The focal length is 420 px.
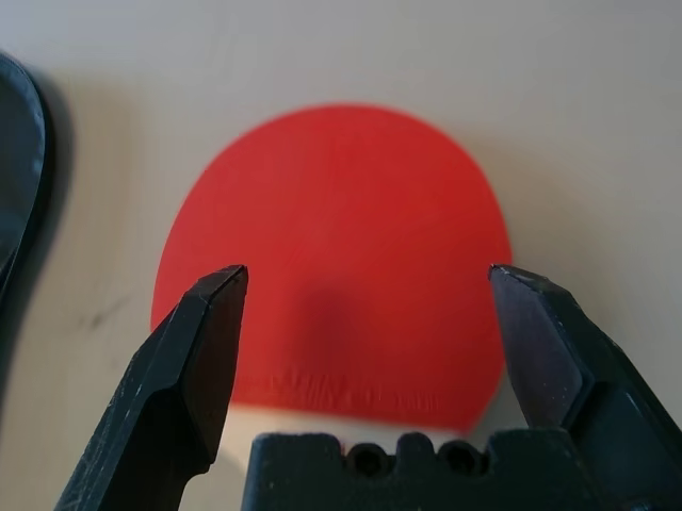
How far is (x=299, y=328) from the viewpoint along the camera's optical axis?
15.8 cm

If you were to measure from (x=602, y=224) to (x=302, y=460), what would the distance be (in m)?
0.17

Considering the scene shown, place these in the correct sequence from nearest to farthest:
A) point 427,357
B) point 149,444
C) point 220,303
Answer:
point 149,444 → point 220,303 → point 427,357

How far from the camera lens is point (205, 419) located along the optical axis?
0.08 meters

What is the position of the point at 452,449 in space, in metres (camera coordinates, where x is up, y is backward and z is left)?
(-0.030, -0.063, -0.018)

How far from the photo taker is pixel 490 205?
16.9cm

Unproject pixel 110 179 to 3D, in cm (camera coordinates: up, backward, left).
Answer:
(3.8, -21.1, 11.3)

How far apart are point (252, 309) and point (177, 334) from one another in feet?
0.26

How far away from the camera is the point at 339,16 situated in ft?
0.78

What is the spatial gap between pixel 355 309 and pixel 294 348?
0.088 feet

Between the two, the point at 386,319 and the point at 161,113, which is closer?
the point at 386,319

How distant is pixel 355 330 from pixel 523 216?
0.09m

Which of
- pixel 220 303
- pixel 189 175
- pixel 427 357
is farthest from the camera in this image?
pixel 189 175

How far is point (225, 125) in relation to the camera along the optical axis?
216mm

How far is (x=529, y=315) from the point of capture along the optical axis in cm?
10.0

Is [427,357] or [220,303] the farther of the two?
[427,357]

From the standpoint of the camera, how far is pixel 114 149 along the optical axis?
21.8 centimetres

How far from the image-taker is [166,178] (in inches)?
8.13

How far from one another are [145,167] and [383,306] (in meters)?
0.14

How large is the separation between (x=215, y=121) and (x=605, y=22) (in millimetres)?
208

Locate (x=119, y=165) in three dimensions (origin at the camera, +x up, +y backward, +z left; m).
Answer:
(0.046, -0.214, 0.110)

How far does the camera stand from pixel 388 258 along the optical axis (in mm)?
164

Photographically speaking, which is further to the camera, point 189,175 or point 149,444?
point 189,175
